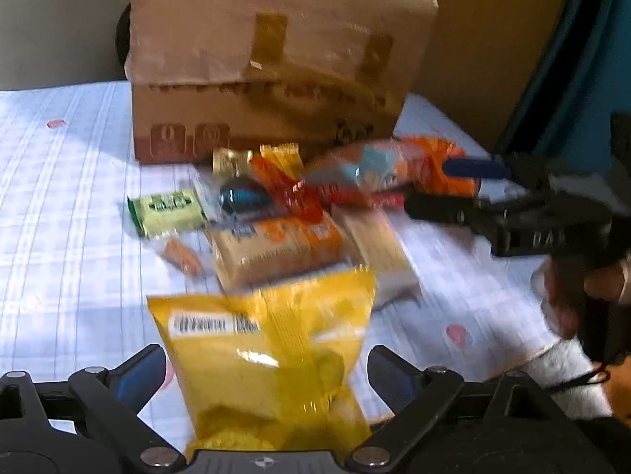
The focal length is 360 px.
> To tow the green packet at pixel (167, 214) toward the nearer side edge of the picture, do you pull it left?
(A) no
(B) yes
(B) yes
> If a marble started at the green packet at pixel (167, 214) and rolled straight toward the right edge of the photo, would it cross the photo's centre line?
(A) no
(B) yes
(B) yes
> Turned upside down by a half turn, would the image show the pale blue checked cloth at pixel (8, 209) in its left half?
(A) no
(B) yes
(A) no
